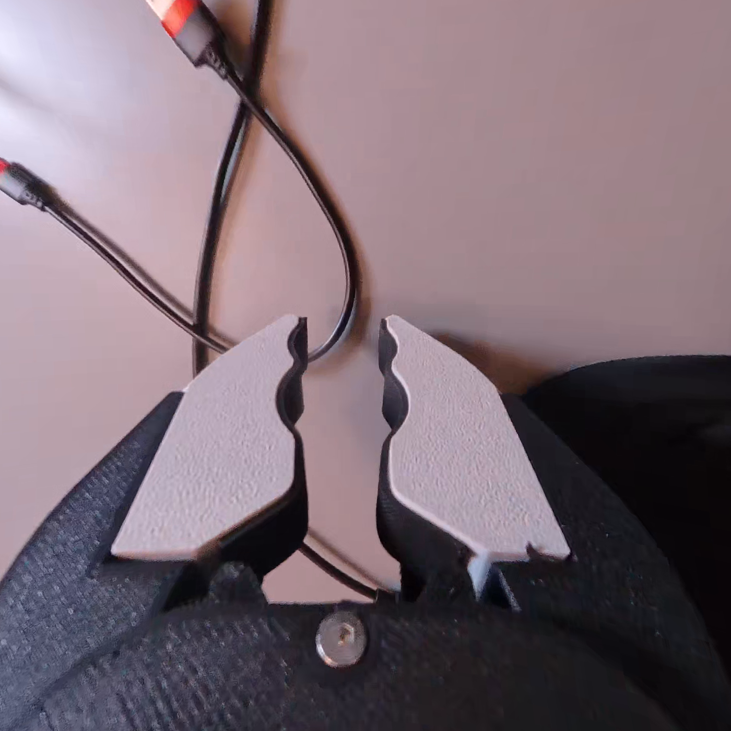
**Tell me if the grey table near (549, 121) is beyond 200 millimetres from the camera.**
Nope

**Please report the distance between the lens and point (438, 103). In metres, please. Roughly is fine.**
Approximately 0.13 metres.

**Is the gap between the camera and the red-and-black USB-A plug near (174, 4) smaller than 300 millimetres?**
Yep

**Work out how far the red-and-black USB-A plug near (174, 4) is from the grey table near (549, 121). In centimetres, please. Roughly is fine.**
About 12 centimetres.

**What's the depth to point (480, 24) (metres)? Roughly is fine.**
About 0.12 metres.

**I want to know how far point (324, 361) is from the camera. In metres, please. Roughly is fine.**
0.16 metres.

